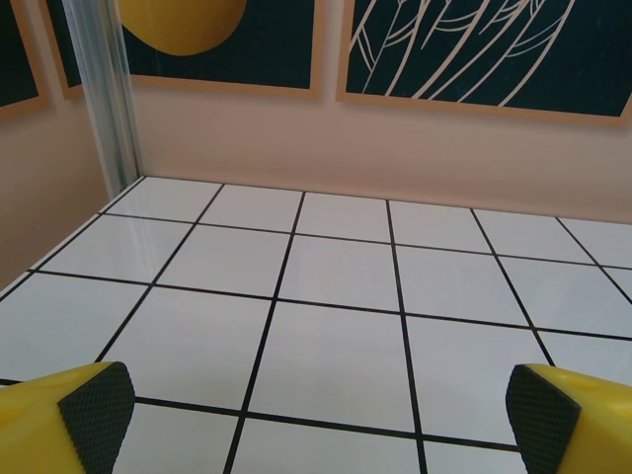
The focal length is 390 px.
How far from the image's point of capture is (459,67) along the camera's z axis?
1.383 feet

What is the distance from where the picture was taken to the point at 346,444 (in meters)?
0.210

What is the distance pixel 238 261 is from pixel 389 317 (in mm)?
140

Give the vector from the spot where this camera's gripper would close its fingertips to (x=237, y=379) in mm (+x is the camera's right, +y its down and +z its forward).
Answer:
(-49, 53, 147)

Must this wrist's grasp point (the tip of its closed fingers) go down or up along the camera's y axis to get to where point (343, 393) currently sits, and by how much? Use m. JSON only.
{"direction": "down", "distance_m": 0.060}

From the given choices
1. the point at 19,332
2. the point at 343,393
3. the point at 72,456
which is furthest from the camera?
the point at 19,332

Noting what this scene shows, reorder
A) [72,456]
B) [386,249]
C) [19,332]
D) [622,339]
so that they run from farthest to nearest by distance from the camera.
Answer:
1. [386,249]
2. [622,339]
3. [19,332]
4. [72,456]

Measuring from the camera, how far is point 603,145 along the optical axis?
446 mm

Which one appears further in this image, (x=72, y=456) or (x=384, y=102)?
(x=384, y=102)

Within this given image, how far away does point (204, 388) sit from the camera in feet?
0.769

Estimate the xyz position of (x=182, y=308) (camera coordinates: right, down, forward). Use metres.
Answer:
(-0.099, 0.052, 0.291)

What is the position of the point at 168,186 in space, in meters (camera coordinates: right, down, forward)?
(-0.174, -0.064, 0.466)

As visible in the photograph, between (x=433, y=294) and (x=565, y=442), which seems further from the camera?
(x=433, y=294)

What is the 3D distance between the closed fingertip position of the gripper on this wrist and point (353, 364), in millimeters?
171

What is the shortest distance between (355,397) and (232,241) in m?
0.196

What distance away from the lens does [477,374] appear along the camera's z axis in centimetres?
25.6

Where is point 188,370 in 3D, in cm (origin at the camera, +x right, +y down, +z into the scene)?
(-7.9, 8.2, 24.4)

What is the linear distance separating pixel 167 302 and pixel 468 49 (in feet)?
1.278

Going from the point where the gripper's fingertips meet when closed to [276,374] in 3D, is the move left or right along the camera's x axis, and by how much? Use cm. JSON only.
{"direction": "left", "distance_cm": 2.5}

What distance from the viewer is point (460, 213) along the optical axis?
45.1cm

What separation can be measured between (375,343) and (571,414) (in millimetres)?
206

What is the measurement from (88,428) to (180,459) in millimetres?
143

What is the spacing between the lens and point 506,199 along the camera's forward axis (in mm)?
488

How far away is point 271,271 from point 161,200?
17.8 centimetres

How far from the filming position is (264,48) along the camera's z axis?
43.1 centimetres

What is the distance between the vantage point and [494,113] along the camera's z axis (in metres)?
0.441

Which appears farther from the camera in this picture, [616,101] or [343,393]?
[616,101]
